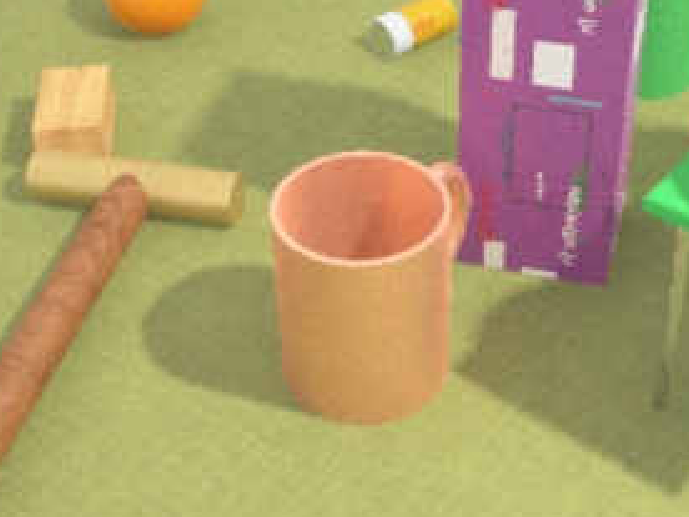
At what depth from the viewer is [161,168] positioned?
0.678 m

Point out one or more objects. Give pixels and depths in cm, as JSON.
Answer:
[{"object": "block", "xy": [76, 111], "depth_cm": 71.2}, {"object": "mug", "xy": [365, 310], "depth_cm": 53.3}, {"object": "box", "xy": [552, 41], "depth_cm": 55.6}]

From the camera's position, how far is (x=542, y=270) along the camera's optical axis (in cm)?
64.1

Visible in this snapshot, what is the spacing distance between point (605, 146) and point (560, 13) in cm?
6.9

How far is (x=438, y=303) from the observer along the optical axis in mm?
554

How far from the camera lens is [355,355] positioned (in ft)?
1.806

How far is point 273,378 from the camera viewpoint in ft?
1.971

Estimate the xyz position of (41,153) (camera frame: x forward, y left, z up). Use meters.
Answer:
(0.691, 0.158, 0.055)

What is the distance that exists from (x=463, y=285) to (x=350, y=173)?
0.098 metres

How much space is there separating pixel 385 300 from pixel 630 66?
0.147 m

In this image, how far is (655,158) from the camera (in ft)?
2.340

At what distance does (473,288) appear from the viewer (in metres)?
0.640

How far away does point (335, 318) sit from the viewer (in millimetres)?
539

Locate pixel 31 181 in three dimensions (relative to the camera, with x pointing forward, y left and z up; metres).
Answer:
(0.688, 0.162, 0.040)
